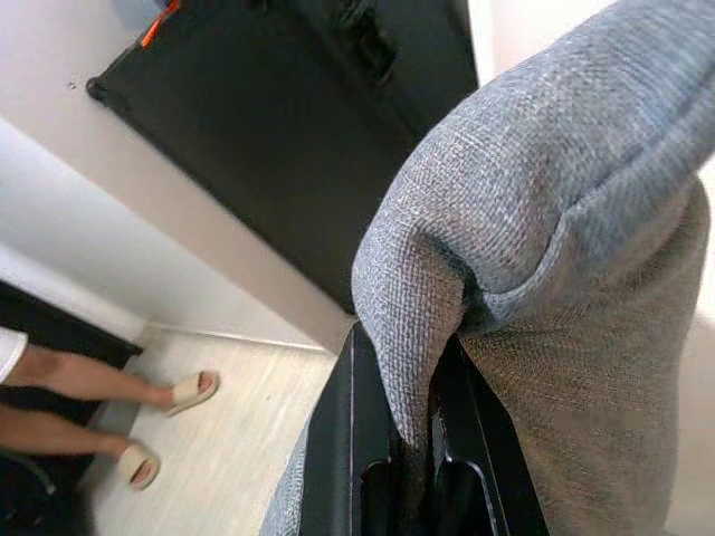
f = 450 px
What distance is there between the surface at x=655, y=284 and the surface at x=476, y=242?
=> 6.0cm
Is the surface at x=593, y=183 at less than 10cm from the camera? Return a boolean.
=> true
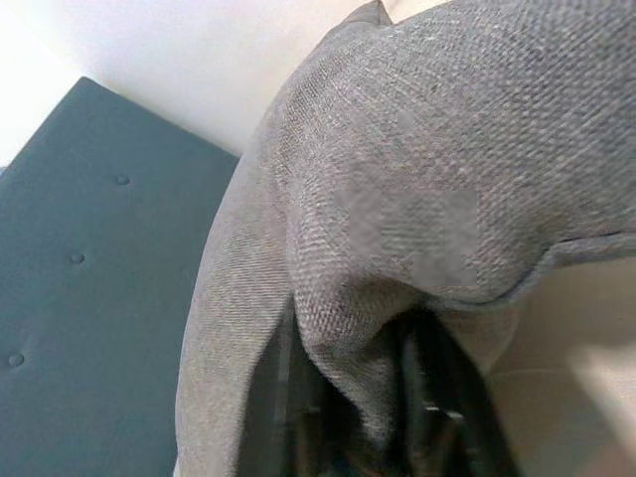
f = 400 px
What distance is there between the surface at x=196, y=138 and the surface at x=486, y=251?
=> 103.1cm
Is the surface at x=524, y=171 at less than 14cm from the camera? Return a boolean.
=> true
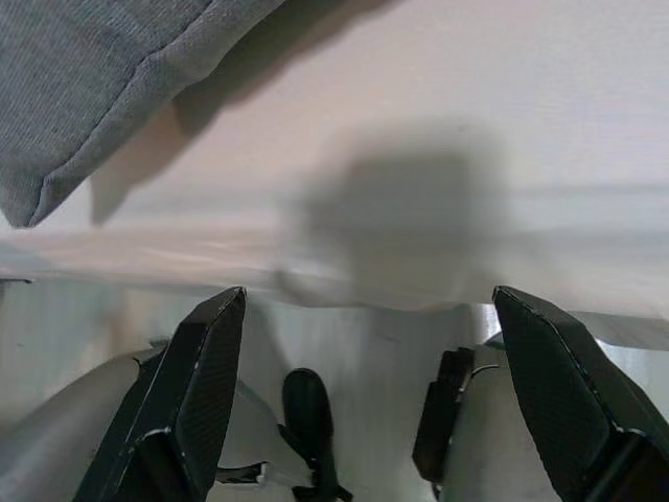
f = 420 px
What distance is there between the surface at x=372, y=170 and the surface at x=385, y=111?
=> 2.2cm
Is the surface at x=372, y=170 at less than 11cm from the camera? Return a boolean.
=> false
